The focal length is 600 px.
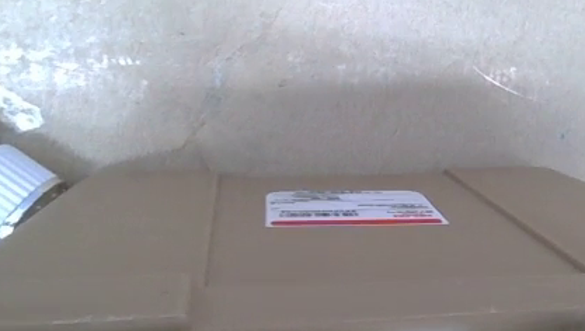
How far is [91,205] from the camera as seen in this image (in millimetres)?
184

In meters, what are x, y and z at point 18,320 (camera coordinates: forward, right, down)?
(0.080, -0.035, 0.020)

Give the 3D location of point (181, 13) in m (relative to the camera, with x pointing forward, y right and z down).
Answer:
(0.237, -0.041, -0.056)

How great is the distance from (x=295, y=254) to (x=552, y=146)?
170 millimetres

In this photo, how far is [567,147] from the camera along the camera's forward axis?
260 mm

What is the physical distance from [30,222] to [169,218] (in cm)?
3.5

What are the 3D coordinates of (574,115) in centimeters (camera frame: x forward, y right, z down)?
(25.7, 12.4, -2.2)

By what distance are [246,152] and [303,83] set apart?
0.036m

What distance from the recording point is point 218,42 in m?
0.240

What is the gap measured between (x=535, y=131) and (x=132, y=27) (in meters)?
0.170

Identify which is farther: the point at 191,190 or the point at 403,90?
the point at 403,90

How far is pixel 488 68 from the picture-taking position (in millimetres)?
250

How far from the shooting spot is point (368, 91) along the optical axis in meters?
0.249

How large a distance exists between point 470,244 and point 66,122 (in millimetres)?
169

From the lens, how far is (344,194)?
0.208 m

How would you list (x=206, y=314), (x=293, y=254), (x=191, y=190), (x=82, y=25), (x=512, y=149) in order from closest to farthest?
(x=206, y=314) < (x=293, y=254) < (x=191, y=190) < (x=82, y=25) < (x=512, y=149)

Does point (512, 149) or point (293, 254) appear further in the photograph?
point (512, 149)

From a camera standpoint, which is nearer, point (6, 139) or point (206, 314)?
point (206, 314)

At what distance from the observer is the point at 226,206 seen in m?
0.185

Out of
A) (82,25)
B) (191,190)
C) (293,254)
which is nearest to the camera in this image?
(293,254)

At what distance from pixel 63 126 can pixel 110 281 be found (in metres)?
0.164

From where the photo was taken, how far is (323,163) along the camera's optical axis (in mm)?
254

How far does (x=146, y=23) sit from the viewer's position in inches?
9.34
